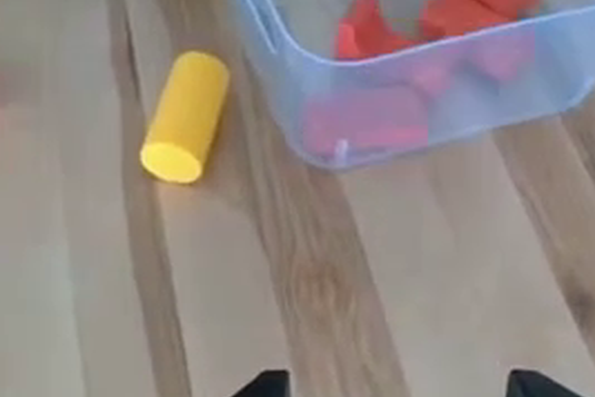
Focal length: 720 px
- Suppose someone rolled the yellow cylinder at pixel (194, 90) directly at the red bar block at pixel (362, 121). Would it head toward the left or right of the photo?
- right
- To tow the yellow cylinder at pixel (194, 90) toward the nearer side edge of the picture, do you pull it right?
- no
